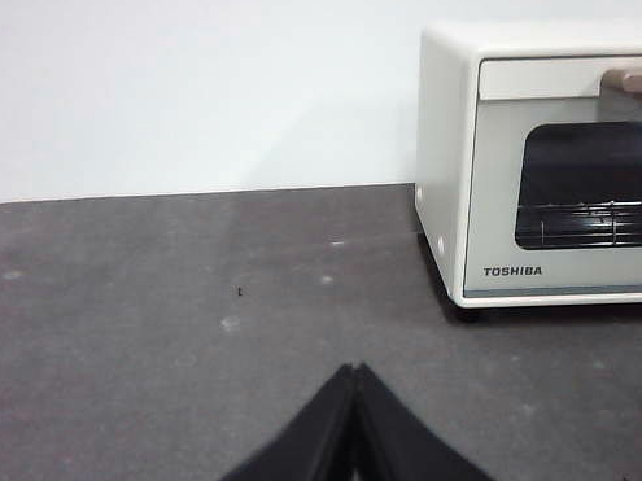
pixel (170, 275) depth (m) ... 0.531
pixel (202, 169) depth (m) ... 0.718
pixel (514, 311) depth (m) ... 0.452
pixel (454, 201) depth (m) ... 0.405
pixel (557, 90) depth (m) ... 0.351
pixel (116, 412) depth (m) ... 0.362
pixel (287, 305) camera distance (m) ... 0.475
